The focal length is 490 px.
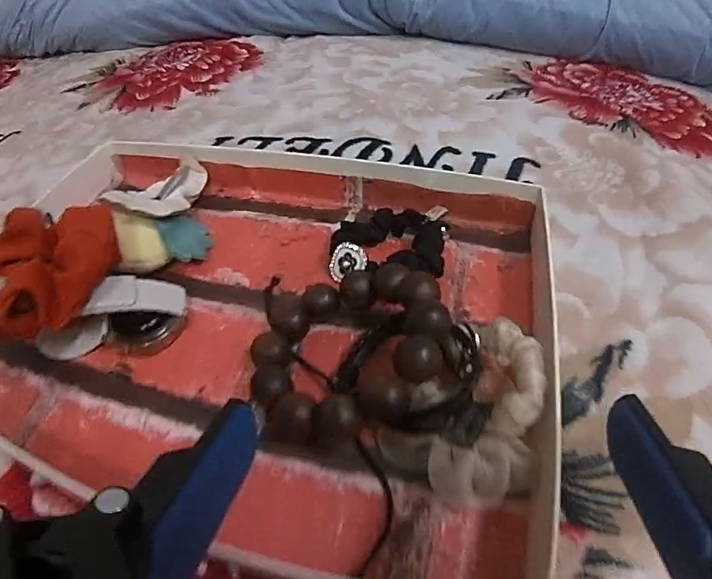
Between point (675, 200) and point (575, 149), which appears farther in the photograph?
point (575, 149)

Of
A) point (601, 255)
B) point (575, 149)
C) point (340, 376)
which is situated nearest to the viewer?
point (340, 376)

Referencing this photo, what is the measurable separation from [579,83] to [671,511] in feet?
1.830

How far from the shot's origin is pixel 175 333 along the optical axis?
23.9 centimetres

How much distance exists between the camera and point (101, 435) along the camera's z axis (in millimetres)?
199

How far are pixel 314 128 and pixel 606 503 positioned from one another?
1.187 ft

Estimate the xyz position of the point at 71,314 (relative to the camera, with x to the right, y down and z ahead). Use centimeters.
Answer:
(-13.0, 1.3, 19.5)

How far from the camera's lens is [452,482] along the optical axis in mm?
168

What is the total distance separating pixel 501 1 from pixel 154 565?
0.682 metres

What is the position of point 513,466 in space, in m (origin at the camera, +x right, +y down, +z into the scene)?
(0.057, 0.067, 0.167)

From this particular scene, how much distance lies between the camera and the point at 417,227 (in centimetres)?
28.0

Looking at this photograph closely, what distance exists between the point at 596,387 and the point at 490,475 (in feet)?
0.272

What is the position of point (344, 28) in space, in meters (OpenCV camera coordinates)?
(-0.026, -0.371, 0.632)

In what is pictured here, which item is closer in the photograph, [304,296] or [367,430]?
[367,430]

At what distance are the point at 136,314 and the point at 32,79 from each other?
743 mm

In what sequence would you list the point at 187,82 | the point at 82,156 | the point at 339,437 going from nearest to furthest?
the point at 339,437 < the point at 82,156 < the point at 187,82

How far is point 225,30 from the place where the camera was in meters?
0.656

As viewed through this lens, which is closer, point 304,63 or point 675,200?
point 675,200

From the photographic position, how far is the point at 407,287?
21.6 centimetres

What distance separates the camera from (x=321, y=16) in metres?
0.624

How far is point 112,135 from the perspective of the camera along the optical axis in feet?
1.416

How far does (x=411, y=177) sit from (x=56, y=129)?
0.429 metres

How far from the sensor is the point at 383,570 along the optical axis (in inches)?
6.18
